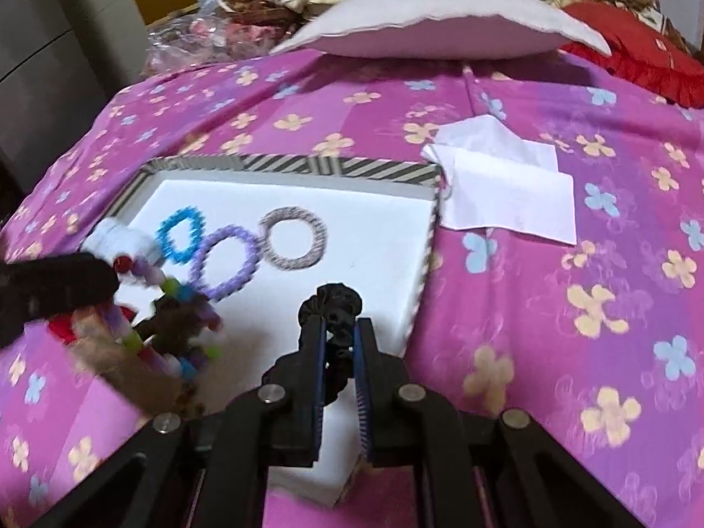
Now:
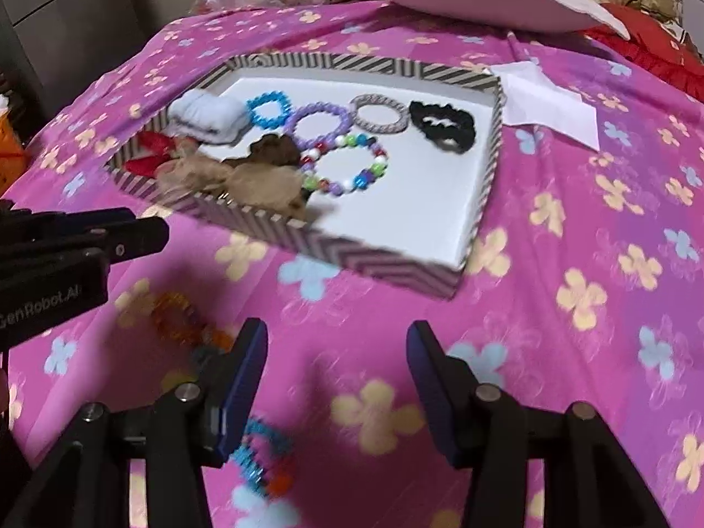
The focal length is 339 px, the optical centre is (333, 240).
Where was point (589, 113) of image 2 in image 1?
[563, 186]
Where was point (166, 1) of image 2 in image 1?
[125, 55]
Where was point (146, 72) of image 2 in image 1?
[91, 160]
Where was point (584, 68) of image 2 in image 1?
[558, 103]
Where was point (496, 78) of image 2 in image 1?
[435, 167]
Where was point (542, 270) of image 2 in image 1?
hidden
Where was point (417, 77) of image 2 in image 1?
[338, 175]
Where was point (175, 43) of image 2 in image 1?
[119, 121]
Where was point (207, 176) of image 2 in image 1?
[104, 363]
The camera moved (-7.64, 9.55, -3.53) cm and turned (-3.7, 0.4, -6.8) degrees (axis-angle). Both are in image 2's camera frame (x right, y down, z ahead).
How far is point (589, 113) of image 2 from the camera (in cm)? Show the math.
Match in image 1: (563, 186)
Lens distortion: too large to triangulate
Depth by eye ~ 25.3 cm
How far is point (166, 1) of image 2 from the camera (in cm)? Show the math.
Match in image 1: (125, 55)
Lens distortion: too large to triangulate
Depth by eye ~ 125.8 cm
